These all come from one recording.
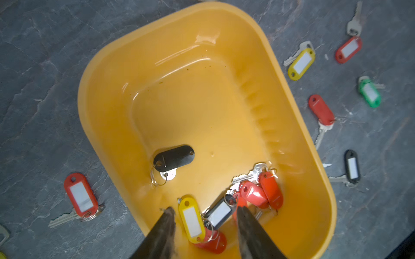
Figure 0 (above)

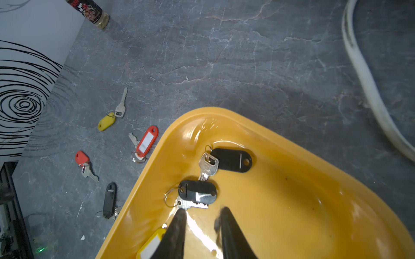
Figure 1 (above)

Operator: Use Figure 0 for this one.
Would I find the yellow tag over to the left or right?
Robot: right
